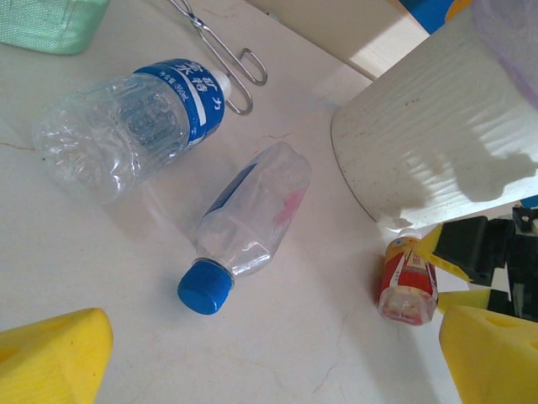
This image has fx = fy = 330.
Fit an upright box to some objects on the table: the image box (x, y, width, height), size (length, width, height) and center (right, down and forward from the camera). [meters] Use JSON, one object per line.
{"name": "clear plastic bottle", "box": [34, 59, 196, 145], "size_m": [0.151, 0.057, 0.063], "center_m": [-0.077, -0.057, 0.236]}
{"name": "clear plastic bottle", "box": [178, 142, 133, 173], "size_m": [0.155, 0.054, 0.051], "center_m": [-0.022, 0.014, 0.258]}

